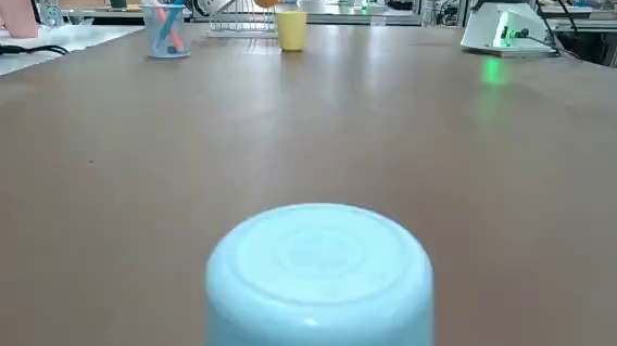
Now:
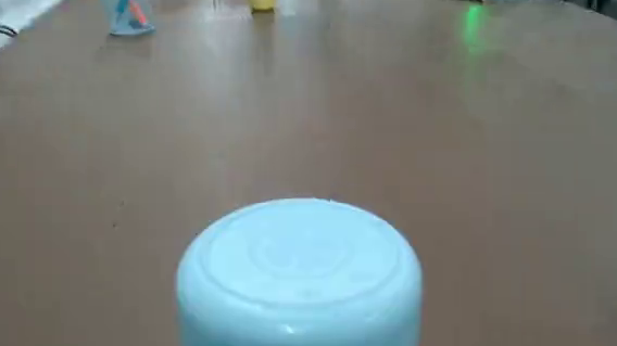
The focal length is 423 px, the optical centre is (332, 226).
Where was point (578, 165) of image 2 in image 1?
[577, 157]
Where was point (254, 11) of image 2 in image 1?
[284, 51]
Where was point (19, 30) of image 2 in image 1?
[70, 51]
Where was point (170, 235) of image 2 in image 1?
[143, 174]
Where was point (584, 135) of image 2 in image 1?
[588, 139]
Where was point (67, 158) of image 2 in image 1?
[73, 122]
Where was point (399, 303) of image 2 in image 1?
moved
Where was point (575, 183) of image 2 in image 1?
[571, 169]
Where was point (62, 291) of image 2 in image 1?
[20, 201]
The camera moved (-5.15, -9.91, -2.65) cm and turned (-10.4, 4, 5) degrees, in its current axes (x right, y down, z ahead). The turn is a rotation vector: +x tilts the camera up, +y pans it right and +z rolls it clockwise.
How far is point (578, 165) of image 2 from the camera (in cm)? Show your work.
In image 1: (577, 157)
Lens distortion: small
Without the rotation = (577, 157) rotated by (10.4, -4, -5) degrees = (540, 59)
Parallax in y = 59 - 165 = -106 px
Pixels from centre = 59 - 226 = -167 px
Depth = (focal length · move down - pixels from centre · move ahead) / parallax = (423 · (-9.91) - (-167) · (-2.65)) / (-106) = (-4191.93 - 442.55) / (-106) = -4634.48 / (-106) = 43.7 cm
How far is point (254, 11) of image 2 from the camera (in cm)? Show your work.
In image 1: (284, 51)
Lens distortion: small
Without the rotation = (284, 51) rotated by (10.4, -4, -5) degrees = (227, -43)
Parallax in y = -43 - 11 = -54 px
Pixels from centre = -43 - 226 = -269 px
Depth = (focal length · move down - pixels from centre · move ahead) / parallax = (423 · (-9.91) - (-269) · (-2.65)) / (-54) = (-4191.93 - 712.85) / (-54) = -4904.78 / (-54) = 90.8 cm
